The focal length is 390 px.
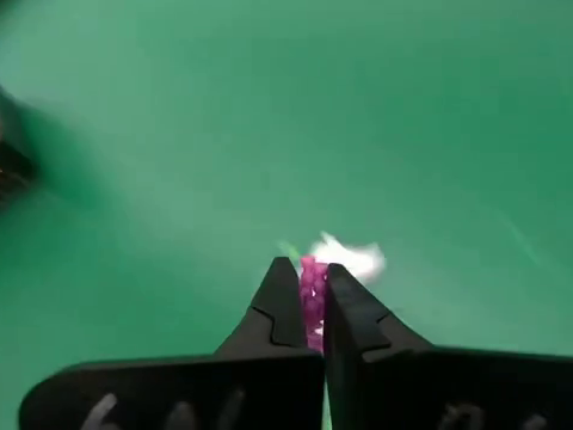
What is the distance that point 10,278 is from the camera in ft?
0.745

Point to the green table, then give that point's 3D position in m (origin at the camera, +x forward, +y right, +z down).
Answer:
(426,142), at (0.204, 0.072, -0.037)

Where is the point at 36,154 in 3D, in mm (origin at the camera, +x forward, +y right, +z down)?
(254, -167, -40)

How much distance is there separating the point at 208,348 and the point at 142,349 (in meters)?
0.036

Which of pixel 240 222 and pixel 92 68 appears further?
pixel 92 68

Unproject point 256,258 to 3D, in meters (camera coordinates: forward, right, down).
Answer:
(0.203, -0.016, 0.023)

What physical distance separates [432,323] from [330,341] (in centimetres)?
11.1

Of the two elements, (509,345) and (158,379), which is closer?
(158,379)

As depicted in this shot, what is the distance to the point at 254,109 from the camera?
0.759 ft

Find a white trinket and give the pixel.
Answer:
(347, 256)

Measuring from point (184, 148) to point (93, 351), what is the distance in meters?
0.124

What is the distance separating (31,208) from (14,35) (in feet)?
0.515

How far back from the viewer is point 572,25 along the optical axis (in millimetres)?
208

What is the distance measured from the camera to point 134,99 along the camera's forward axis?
0.253 meters

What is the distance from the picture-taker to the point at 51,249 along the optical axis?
0.228 m

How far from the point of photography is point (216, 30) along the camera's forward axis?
0.257 m

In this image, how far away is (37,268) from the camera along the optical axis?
0.226 meters

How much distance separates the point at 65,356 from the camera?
20.5cm

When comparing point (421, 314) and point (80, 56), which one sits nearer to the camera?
point (421, 314)

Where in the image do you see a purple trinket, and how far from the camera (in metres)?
(310, 290), 0.089 metres
